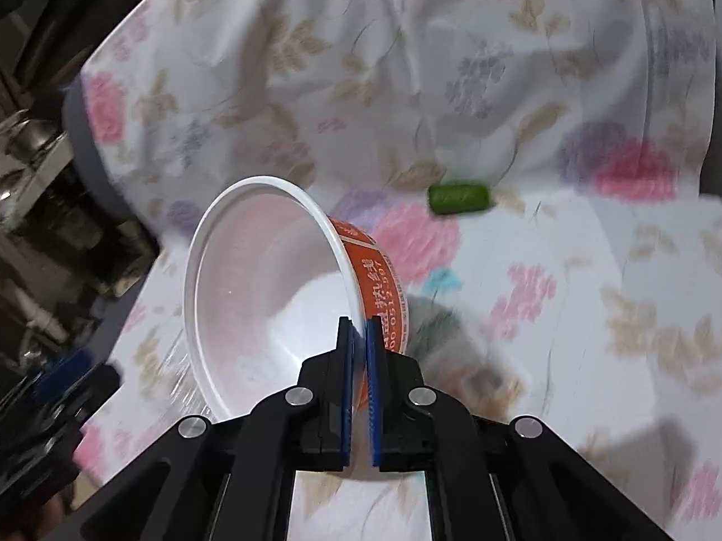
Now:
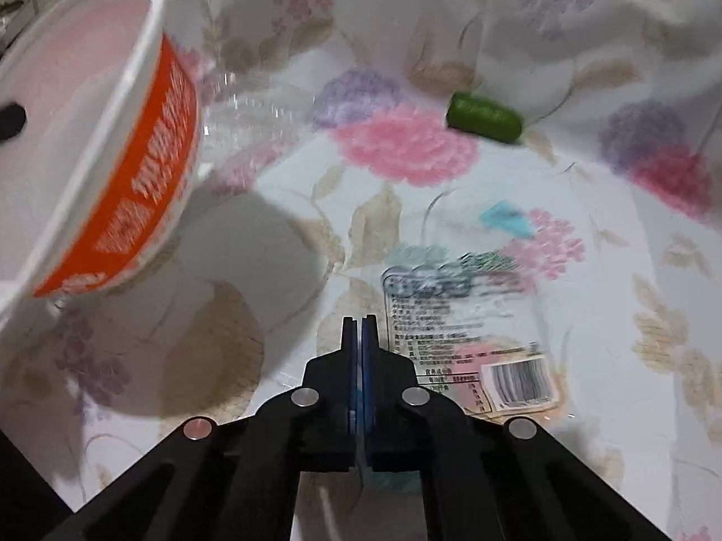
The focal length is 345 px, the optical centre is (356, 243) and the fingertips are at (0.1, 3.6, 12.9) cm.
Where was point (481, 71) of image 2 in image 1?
[442, 161]
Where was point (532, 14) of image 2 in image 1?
[461, 105]
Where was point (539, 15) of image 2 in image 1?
[466, 102]
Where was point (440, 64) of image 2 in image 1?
[409, 169]
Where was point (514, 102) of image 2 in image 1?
[476, 175]
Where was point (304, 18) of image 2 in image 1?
[292, 167]
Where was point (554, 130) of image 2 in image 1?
[517, 178]
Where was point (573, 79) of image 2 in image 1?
[515, 137]
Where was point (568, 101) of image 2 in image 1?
[517, 156]
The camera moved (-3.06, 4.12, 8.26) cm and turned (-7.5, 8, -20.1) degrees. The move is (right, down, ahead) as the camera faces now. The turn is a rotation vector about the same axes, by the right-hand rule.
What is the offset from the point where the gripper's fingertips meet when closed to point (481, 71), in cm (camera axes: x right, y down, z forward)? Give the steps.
Match in image 1: (442, 161)
Lens distortion: too large to triangulate
Depth by eye ≈ 23.2 cm
Right of the camera ≈ 9.8 cm
Down from the camera ≈ -13.5 cm
From the fingertips = (right, down, depth) - fingertips = (9.8, -13.5, 23.2) - (0.1, 3.6, 12.9) = (9.7, -17.1, 10.3) cm
Between the fingers? no
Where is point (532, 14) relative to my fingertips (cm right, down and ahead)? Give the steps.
Match in image 1: (461, 105)
Lens distortion: too large to triangulate
Depth by eye ≈ 18.2 cm
Right of the camera ≈ 12.5 cm
Down from the camera ≈ -16.4 cm
From the fingertips = (right, down, depth) - fingertips = (12.5, -16.4, 18.2) - (0.1, 3.6, 12.9) = (12.4, -20.0, 5.3) cm
Between the fingers? no
